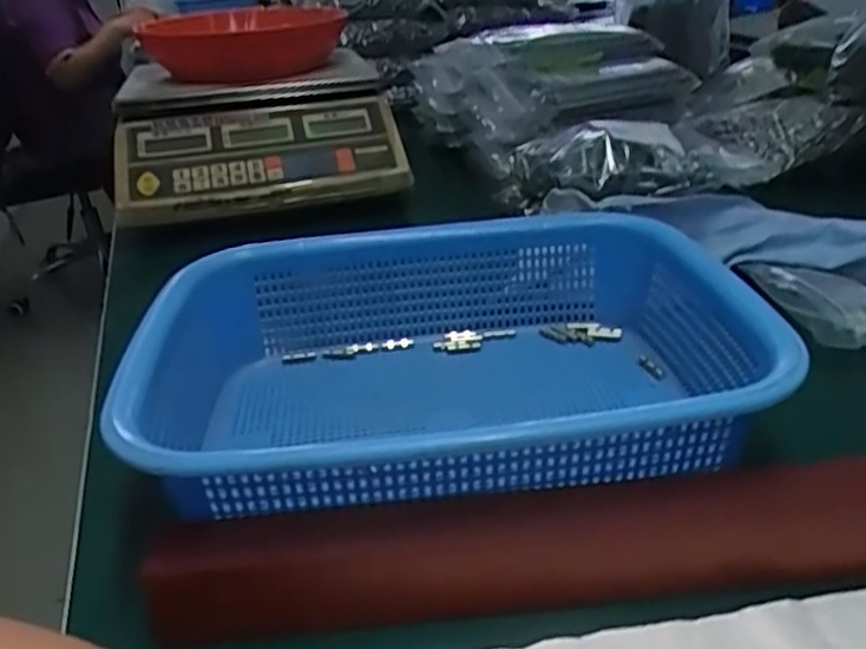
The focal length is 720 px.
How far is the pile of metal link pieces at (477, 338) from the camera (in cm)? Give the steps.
Edge pixels: (433, 343), (513, 337)
True size ≈ 5.0 cm
Apparent size = sqrt((513 - 433)^2 + (343 - 337)^2) = 80 px
Distance from the camera = focal length * true size / apparent size = 720 * 5.0 / 80 = 45.0 cm
